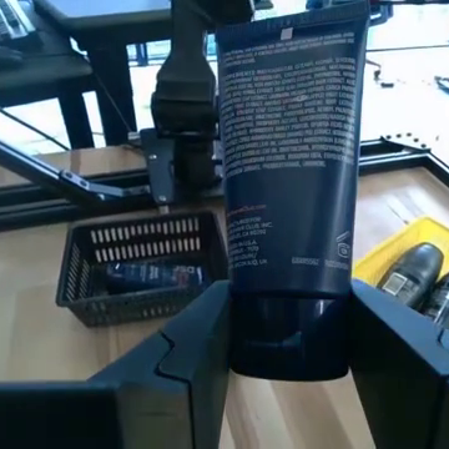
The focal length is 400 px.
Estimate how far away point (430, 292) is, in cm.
40.5
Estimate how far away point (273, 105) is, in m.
0.106
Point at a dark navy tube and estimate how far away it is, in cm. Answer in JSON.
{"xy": [291, 57], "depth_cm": 10.7}
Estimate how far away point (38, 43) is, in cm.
79.7
